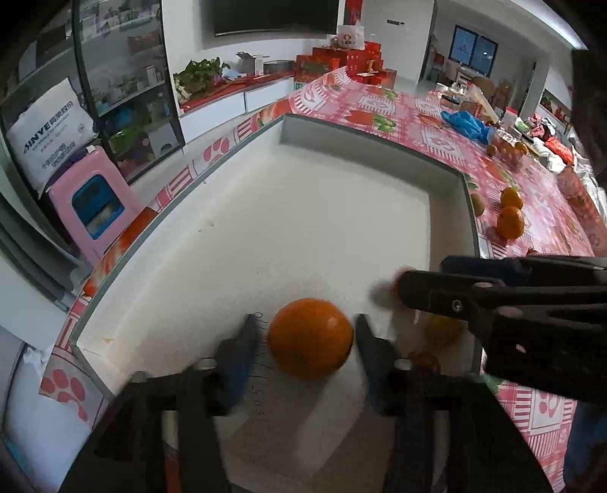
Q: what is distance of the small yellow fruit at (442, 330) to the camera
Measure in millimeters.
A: Depth: 120 millimeters.
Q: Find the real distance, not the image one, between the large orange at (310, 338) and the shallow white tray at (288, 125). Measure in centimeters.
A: It comes to 23.3 centimeters.
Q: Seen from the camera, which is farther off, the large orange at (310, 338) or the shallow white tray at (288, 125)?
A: Farther: the shallow white tray
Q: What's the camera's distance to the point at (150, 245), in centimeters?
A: Somewhere near 13.3 centimeters.
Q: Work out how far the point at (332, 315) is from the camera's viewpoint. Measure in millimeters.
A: It's 105 millimeters away.
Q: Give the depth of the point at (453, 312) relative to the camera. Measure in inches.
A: 2.7 inches or so.
